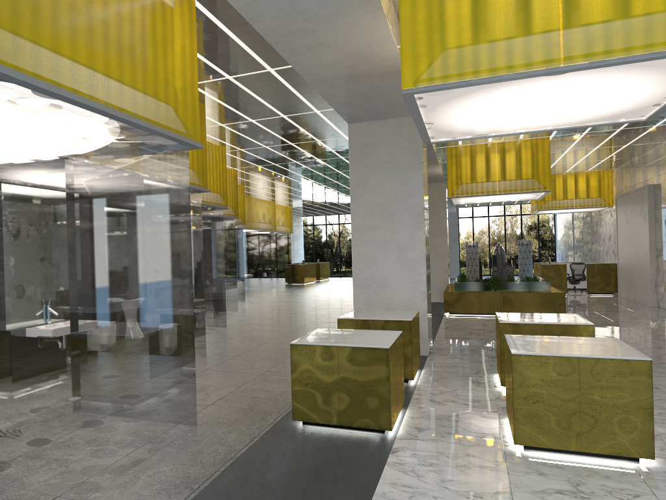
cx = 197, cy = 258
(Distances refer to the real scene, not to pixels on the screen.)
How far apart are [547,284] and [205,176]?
13.2 metres

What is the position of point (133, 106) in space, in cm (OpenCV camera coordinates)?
(-72, -170, 622)

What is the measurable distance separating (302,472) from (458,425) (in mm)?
2769

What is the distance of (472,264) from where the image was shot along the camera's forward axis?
21346mm

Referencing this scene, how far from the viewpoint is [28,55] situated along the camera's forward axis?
15.6ft

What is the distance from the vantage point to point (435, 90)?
6164 millimetres

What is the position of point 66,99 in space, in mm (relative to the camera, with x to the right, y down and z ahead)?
(-1230, -1487, 5192)

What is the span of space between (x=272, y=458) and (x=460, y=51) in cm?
498

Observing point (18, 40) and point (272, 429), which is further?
point (272, 429)

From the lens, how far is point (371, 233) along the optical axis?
42.2ft

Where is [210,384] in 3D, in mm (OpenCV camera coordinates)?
(217, 2311, 10192)

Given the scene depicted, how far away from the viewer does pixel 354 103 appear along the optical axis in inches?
444

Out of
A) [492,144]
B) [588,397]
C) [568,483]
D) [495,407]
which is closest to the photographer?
[568,483]

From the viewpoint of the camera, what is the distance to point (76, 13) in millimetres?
5342

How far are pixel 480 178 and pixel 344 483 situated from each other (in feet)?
53.5

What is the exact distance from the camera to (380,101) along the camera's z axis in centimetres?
1118

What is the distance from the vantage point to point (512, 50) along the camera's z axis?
5.79 metres

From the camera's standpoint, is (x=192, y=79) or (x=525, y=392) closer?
(x=525, y=392)

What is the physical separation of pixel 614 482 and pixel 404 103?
26.2ft

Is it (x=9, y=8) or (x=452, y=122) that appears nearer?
(x=9, y=8)

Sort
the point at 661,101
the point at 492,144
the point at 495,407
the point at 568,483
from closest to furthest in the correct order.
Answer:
the point at 568,483 → the point at 661,101 → the point at 495,407 → the point at 492,144

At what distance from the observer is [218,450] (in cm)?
670

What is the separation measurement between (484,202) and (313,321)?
870 centimetres
